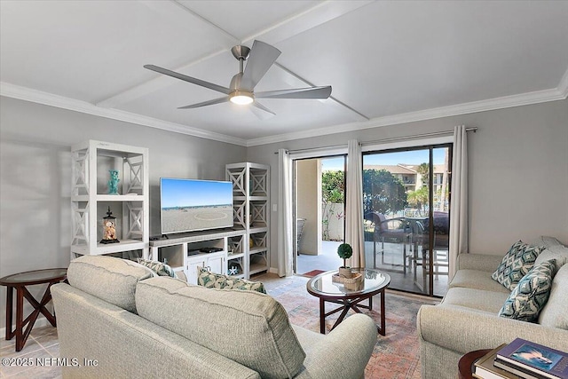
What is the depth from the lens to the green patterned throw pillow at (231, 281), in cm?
161.7
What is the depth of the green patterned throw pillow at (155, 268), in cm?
185.4
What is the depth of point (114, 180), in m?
3.424
